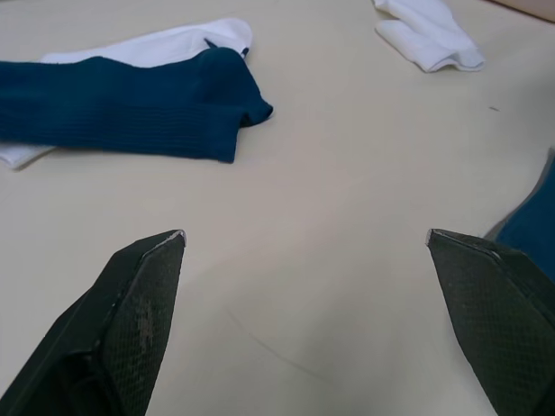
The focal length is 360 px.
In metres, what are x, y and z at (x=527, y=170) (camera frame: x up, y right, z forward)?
(0.024, 0.163, 0.232)

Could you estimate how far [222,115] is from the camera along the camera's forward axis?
21.8 cm

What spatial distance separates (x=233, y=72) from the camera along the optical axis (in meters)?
0.24

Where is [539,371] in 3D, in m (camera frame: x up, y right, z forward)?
(-0.028, 0.044, 0.060)

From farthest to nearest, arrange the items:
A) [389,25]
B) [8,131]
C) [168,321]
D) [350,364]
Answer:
1. [389,25]
2. [8,131]
3. [350,364]
4. [168,321]

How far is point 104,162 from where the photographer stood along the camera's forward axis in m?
0.19

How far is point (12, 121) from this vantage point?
7.34 inches

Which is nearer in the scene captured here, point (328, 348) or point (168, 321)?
point (168, 321)

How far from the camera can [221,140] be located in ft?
0.69

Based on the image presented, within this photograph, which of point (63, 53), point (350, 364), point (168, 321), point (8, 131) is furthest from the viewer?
point (63, 53)

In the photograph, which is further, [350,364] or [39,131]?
[39,131]

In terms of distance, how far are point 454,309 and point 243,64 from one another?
0.21 m

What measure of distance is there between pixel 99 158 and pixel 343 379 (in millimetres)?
165

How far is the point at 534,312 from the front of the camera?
0.06 meters

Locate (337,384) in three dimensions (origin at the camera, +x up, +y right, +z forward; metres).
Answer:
(-0.066, 0.022, 0.134)

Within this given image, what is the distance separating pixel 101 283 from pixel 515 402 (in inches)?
3.15

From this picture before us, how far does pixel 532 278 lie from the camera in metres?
0.07

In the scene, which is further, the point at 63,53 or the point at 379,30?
the point at 379,30

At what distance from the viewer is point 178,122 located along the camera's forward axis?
0.21m

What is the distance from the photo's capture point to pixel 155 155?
0.664 feet

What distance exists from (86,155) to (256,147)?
0.314ft

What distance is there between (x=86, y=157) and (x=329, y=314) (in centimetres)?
15.2

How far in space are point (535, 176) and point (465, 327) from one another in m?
0.20
